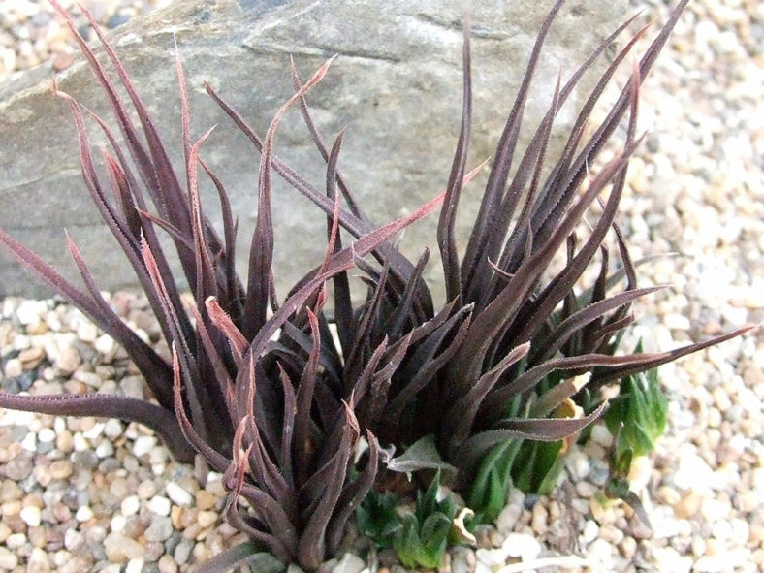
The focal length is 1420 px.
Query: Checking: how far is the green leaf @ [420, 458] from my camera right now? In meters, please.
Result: ~0.365 m
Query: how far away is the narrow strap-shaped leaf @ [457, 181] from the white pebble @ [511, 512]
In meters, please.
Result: ~0.104 m
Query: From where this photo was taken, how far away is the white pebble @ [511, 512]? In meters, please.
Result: ~0.398 m
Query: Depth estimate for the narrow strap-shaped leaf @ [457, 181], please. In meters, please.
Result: ~0.346 m
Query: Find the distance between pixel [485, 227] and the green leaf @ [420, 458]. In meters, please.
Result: ~0.062 m
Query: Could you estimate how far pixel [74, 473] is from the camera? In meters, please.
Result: ~0.406 m
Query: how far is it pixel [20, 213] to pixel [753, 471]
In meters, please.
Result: ~0.236 m
